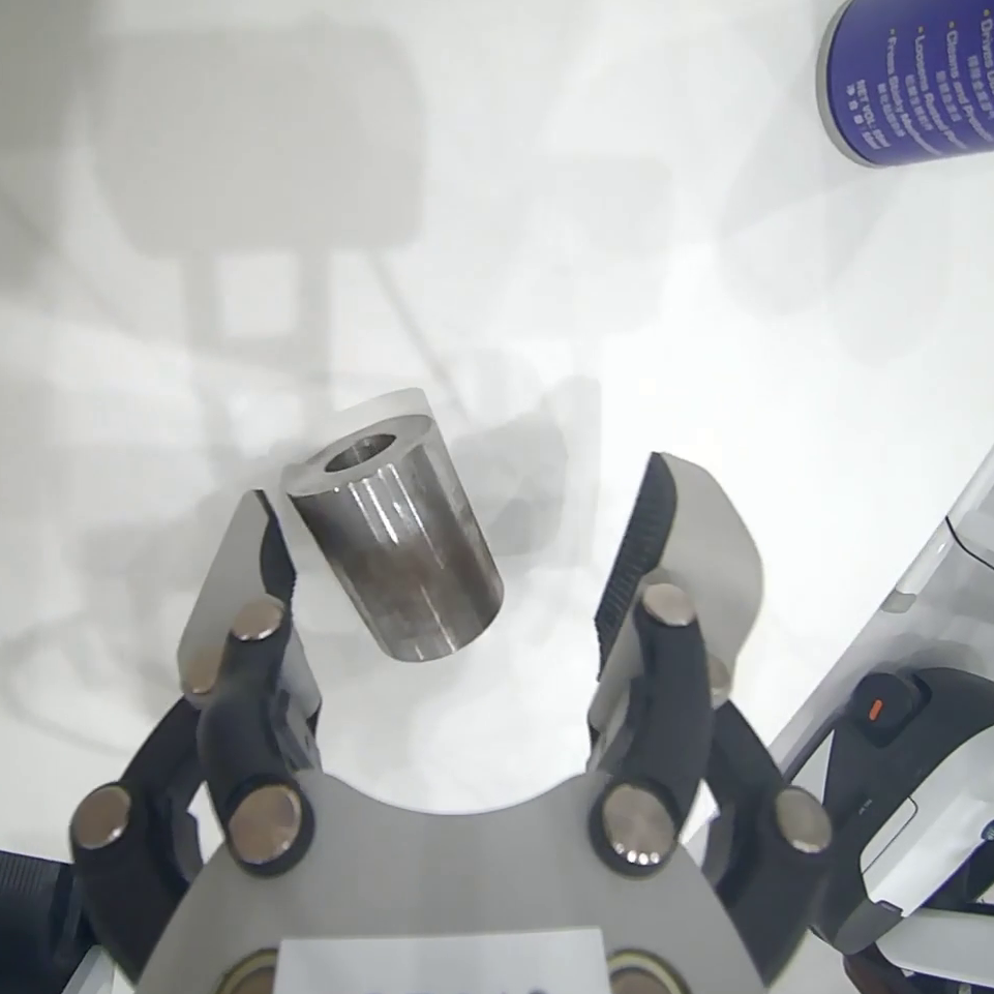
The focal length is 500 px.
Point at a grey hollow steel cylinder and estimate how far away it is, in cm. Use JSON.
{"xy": [382, 501], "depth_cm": 10.1}
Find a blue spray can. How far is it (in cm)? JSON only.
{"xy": [901, 87], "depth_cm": 9.8}
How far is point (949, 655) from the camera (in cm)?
118.0
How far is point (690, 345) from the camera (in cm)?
13.8
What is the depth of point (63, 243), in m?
0.106
